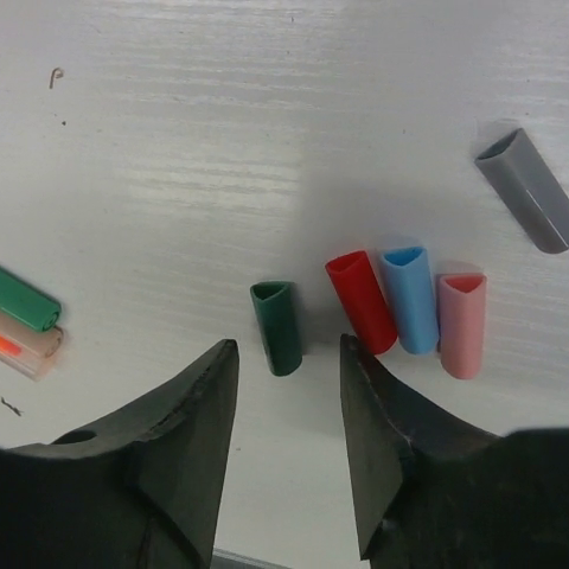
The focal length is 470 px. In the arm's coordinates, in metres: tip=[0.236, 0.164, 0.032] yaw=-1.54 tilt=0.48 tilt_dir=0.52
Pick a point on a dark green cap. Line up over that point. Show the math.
Dark green cap: pixel (276, 326)
Spot straight below the gripper: (290, 342)
Offset right in the picture: about -0.005 m
Offset up in the picture: about 0.006 m
Picture right, in the arm's axes = (cos(yaw), sin(yaw)) = (cos(-1.54), sin(-1.54)) = (0.031, -1.000)
Picture up, in the arm's axes = (-sin(yaw), cos(yaw)) = (1.000, 0.031)
Move = offset right * picture right + offset up * picture up = -0.005 * (0.031, -1.000) + 0.006 * (1.000, 0.031) = (0.006, 0.005) m
New position = tip + move = (0.236, 0.164) + (0.006, 0.005) = (0.242, 0.169) m
Length of the move = sqrt(0.006^2 + 0.005^2) = 0.008 m
Lined up already (within 0.02 m)? 0.008 < 0.02, so yes
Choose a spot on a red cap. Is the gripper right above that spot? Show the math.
Red cap: pixel (360, 302)
Spot straight below the gripper: (290, 342)
Offset right in the picture: about 0.022 m
Offset up in the picture: about 0.017 m
Picture right, in the arm's axes = (cos(yaw), sin(yaw)) = (cos(-1.54), sin(-1.54)) = (0.031, -1.000)
Picture up, in the arm's axes = (-sin(yaw), cos(yaw)) = (1.000, 0.031)
Move = offset right * picture right + offset up * picture up = 0.022 * (0.031, -1.000) + 0.017 * (1.000, 0.031) = (0.018, -0.021) m
New position = tip + move = (0.236, 0.164) + (0.018, -0.021) = (0.254, 0.143) m
Length of the move = sqrt(0.018^2 + (-0.021)^2) = 0.028 m
Lined up (within 0.02 m)? 0.028 >= 0.02, so no
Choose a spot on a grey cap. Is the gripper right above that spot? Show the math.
Grey cap: pixel (530, 191)
Spot straight below the gripper: (290, 342)
Offset right in the picture: about 0.062 m
Offset up in the picture: about 0.053 m
Picture right, in the arm's axes = (cos(yaw), sin(yaw)) = (cos(-1.54), sin(-1.54)) = (0.031, -1.000)
Picture up, in the arm's axes = (-sin(yaw), cos(yaw)) = (1.000, 0.031)
Move = offset right * picture right + offset up * picture up = 0.062 * (0.031, -1.000) + 0.053 * (1.000, 0.031) = (0.055, -0.060) m
New position = tip + move = (0.236, 0.164) + (0.055, -0.060) = (0.291, 0.104) m
Length of the move = sqrt(0.055^2 + (-0.060)^2) = 0.081 m
Lined up (within 0.02 m)? 0.081 >= 0.02, so no
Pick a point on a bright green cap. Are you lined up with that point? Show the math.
Bright green cap: pixel (13, 300)
Spot straight below the gripper: (290, 342)
Offset right in the picture: about -0.106 m
Offset up in the picture: about 0.005 m
Picture right, in the arm's axes = (cos(yaw), sin(yaw)) = (cos(-1.54), sin(-1.54)) = (0.031, -1.000)
Picture up, in the arm's axes = (-sin(yaw), cos(yaw)) = (1.000, 0.031)
Move = offset right * picture right + offset up * picture up = -0.106 * (0.031, -1.000) + 0.005 * (1.000, 0.031) = (0.002, 0.106) m
New position = tip + move = (0.236, 0.164) + (0.002, 0.106) = (0.238, 0.270) m
Length of the move = sqrt(0.002^2 + 0.106^2) = 0.106 m
Lined up (within 0.02 m)? 0.106 >= 0.02, so no
